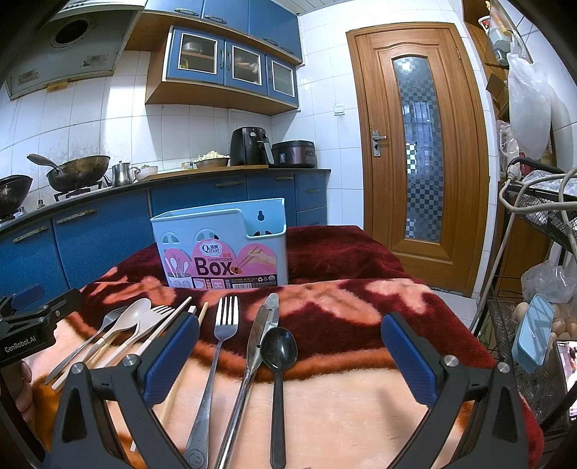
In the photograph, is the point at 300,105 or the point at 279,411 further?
the point at 300,105

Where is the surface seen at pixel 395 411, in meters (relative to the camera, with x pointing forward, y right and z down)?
(0.101, 0.068, 0.103)

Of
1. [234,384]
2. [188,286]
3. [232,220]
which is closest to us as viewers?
[234,384]

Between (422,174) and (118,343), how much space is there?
154.5 centimetres

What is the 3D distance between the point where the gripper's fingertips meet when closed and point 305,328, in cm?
8.1

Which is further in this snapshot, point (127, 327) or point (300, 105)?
point (300, 105)

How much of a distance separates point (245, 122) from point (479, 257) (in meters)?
1.936

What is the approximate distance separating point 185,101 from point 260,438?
154.2cm

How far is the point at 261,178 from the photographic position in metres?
1.074

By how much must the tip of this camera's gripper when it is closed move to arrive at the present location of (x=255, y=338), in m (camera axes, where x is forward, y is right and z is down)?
(0.046, -0.029, 0.038)

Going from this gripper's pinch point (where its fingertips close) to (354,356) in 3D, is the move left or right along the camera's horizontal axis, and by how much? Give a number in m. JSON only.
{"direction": "right", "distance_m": 0.051}

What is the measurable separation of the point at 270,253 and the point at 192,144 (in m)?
1.307

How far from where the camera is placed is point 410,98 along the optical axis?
3.342 feet

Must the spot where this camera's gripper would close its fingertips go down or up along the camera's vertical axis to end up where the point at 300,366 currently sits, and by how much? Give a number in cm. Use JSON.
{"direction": "down", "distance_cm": 5.3}

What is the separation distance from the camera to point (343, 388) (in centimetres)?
12.9

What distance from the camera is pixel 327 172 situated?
1548 mm

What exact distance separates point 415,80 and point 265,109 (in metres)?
1.133

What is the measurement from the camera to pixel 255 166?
1008 millimetres

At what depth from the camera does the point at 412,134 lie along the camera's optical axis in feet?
3.645

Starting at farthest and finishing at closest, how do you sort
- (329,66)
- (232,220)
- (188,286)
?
(329,66)
(188,286)
(232,220)

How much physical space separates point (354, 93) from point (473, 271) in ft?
4.810

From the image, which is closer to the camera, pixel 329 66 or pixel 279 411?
pixel 279 411

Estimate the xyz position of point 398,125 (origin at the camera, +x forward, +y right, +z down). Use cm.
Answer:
(114.2, 70.9, -81.1)

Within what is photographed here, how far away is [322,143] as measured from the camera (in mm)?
1507

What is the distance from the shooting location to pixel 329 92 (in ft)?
4.337

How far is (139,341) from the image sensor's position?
6.89 inches

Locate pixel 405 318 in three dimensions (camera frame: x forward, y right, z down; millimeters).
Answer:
(194, 117, 68)
